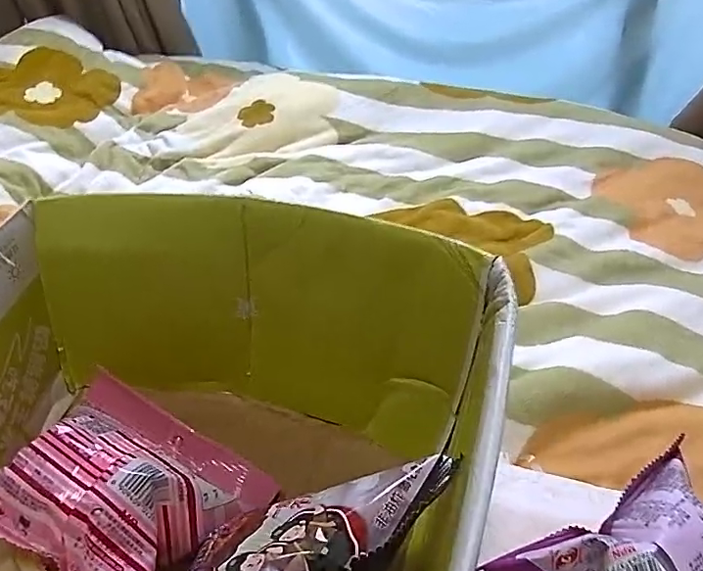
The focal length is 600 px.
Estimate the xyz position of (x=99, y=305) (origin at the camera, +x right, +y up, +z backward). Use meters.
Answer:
(-0.134, -0.006, -0.303)

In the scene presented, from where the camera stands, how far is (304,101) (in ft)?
3.377

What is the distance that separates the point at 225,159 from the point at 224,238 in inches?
27.87

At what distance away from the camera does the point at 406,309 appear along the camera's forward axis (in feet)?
0.886

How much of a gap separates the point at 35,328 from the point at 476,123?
870 mm

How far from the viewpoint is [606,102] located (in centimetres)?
132.1

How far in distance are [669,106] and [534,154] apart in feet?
1.994

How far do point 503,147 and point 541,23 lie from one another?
0.539m

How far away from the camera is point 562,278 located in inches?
27.75

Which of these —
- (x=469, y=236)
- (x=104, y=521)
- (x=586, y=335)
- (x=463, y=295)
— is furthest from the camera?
(x=469, y=236)

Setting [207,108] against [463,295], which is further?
[207,108]

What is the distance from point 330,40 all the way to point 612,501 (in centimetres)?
138.6

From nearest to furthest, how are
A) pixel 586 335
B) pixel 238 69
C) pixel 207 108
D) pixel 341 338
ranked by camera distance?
pixel 341 338 < pixel 586 335 < pixel 207 108 < pixel 238 69

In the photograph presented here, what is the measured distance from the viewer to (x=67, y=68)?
1090 mm

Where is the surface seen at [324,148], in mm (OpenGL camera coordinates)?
(-40, 225, -965)

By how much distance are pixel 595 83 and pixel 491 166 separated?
62.5 centimetres

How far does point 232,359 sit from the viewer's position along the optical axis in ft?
1.015

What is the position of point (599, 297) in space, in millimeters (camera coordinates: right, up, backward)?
(295, -2, -679)

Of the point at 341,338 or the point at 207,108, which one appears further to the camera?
the point at 207,108

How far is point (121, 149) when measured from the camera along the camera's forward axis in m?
0.964

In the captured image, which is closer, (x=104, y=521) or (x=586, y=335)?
(x=104, y=521)

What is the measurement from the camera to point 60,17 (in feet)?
4.056

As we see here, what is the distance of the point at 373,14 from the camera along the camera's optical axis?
137.8cm
